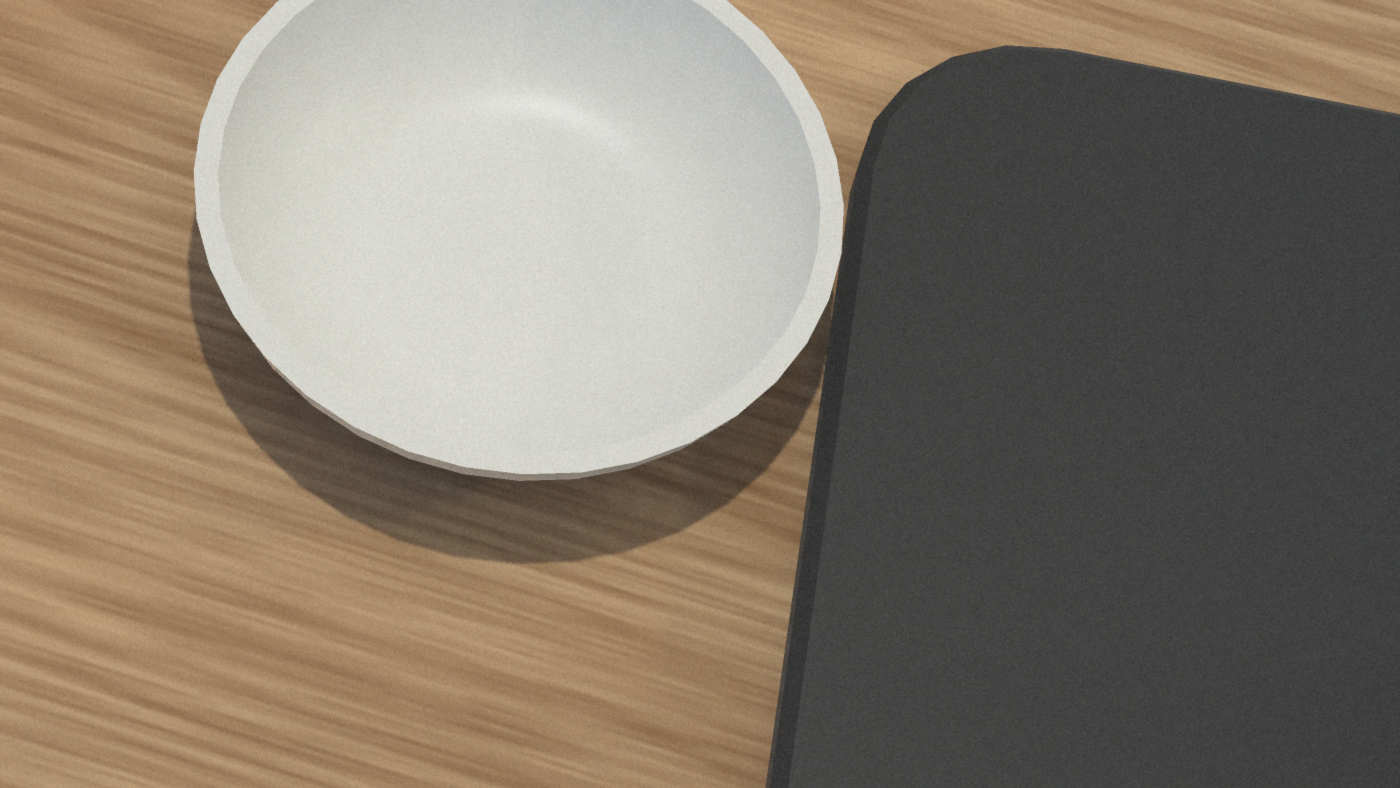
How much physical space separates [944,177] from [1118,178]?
0.077ft

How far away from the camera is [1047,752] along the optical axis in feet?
1.677

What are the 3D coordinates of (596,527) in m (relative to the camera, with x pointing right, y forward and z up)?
(-0.013, 0.530, -0.017)

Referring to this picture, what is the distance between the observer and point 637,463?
51.3 cm

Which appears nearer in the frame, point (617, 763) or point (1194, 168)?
point (617, 763)

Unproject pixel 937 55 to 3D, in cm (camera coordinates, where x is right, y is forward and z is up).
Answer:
(3.2, 57.4, 4.6)

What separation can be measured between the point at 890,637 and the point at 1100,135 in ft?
0.271

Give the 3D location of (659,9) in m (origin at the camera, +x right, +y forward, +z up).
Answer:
(-0.005, 0.550, 0.050)

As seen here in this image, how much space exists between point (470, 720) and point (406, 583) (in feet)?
0.066

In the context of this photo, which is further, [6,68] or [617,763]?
[6,68]

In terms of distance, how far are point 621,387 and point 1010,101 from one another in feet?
0.224

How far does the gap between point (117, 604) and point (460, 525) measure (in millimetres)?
44

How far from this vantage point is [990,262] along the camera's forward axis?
54.6 centimetres

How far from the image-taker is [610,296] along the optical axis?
1.780 ft

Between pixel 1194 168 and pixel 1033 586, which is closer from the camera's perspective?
pixel 1033 586

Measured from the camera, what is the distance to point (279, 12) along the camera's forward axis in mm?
537

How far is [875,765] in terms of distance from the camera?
507 mm

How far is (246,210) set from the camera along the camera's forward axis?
53.1 cm

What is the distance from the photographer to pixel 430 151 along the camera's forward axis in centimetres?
55.0

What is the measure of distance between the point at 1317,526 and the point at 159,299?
0.150 meters

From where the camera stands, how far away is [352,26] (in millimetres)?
545
